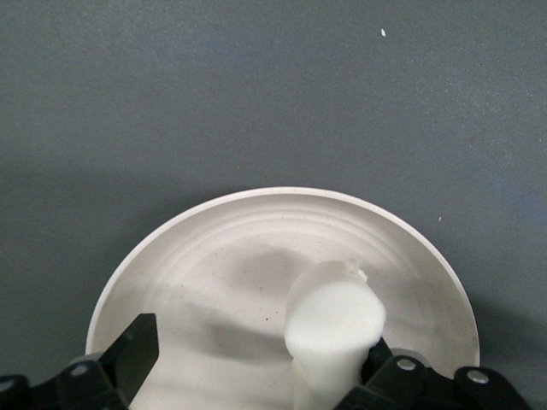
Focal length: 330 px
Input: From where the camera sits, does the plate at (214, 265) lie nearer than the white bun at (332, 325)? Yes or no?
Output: no
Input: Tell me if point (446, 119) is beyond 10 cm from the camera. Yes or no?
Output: yes
